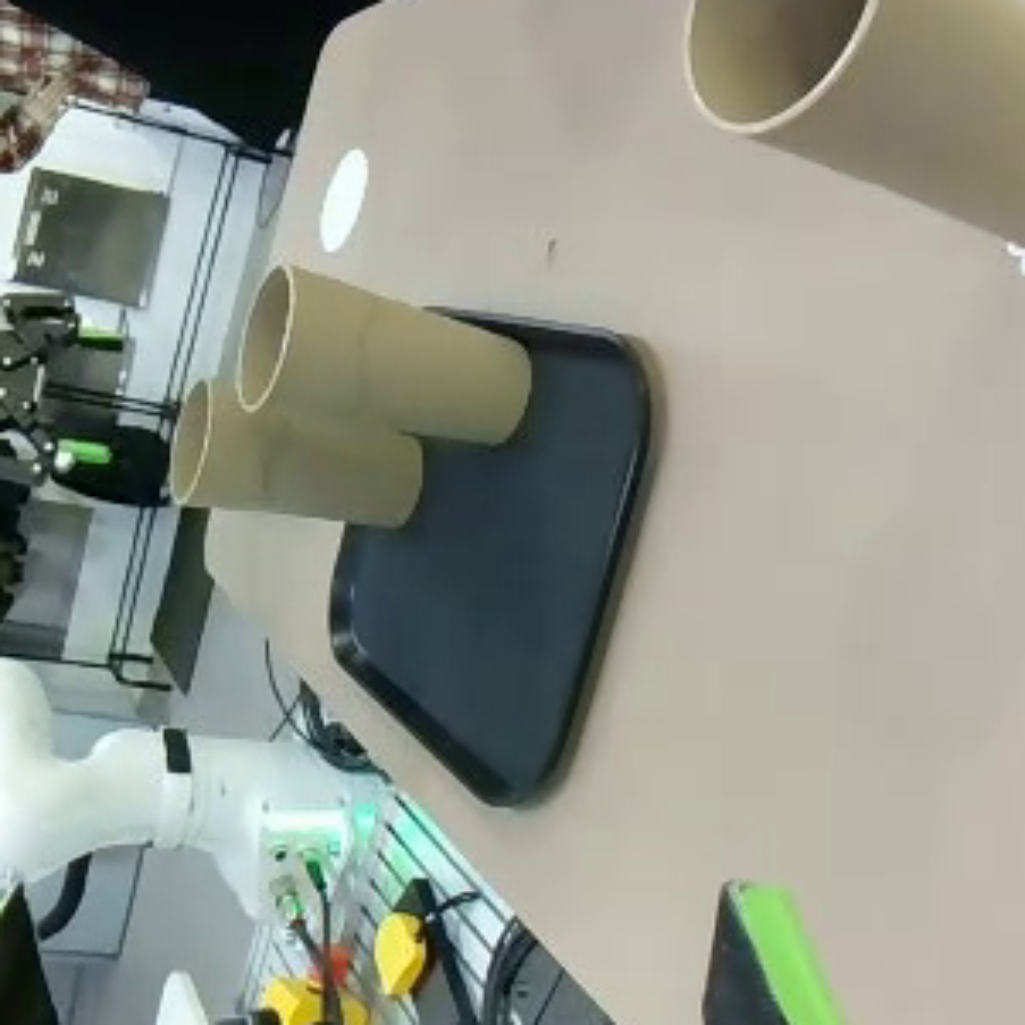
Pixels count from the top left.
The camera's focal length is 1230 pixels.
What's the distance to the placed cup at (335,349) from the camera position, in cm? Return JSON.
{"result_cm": 65.6}
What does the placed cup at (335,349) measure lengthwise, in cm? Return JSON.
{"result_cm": 17.2}
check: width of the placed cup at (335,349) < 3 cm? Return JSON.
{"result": false}
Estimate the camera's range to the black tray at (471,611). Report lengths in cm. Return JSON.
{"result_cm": 74.6}
